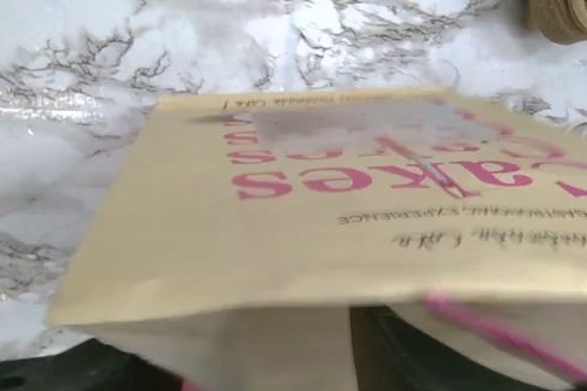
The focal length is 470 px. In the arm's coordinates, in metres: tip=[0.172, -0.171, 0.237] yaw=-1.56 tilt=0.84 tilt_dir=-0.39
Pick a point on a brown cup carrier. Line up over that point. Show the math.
Brown cup carrier: pixel (570, 13)
Spot straight below the gripper: (161, 230)
Error right in the picture ≈ 0.322 m
Error up in the picture ≈ 0.174 m
Picture right, in the arm's axes = (cos(yaw), sin(yaw)) = (cos(-1.56), sin(-1.56)) = (0.011, -1.000)
Picture up, in the arm's axes = (-sin(yaw), cos(yaw)) = (1.000, 0.011)
Move = error right × picture right + error up × picture up = 0.322 × (0.011, -1.000) + 0.174 × (1.000, 0.011) = (0.178, -0.320) m
Goal = tip + move = (0.172, -0.171) + (0.178, -0.320) = (0.350, -0.491) m
Length of the move = √(0.178² + (-0.320)²) = 0.366 m
Lined up to begin with (within 0.02 m)? 0.366 ≥ 0.02, so no
